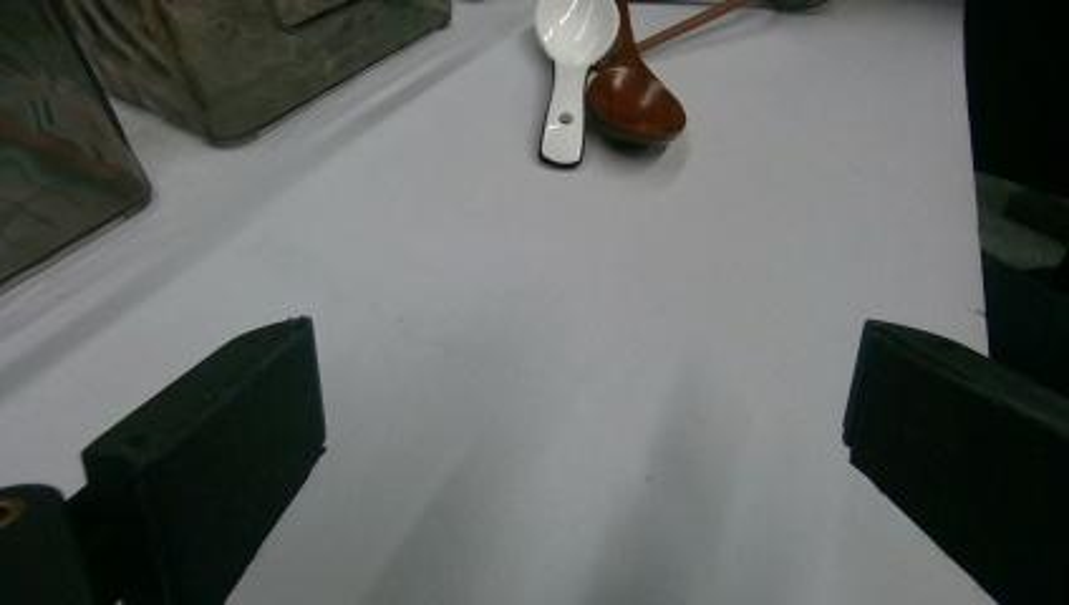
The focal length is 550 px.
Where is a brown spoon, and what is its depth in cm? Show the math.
Location: (636, 107)
Endpoints: (588, 99), (648, 68)
Size in the image = √((648 − 588)² + (99 − 68)²) = 68 px
Actual size ≈ 2.8 cm
Distance from the camera = focal length × actual size ÷ size in the image = 550 × 2.8 ÷ 68 = 22.6 cm
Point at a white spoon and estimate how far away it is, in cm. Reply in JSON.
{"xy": [563, 31], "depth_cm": 26.7}
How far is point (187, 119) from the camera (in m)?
0.199
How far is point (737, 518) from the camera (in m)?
0.132
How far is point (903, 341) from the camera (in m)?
0.075
